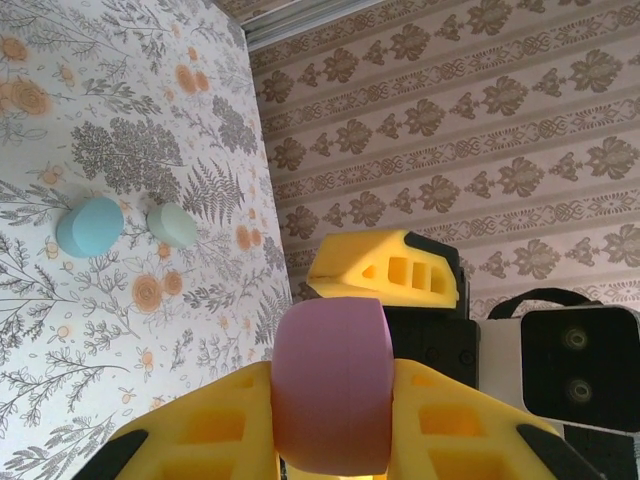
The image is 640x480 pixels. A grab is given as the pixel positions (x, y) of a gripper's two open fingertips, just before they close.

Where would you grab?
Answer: [[160, 260], [173, 198]]

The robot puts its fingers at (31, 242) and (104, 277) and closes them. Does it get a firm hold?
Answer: No

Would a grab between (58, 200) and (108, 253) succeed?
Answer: Yes

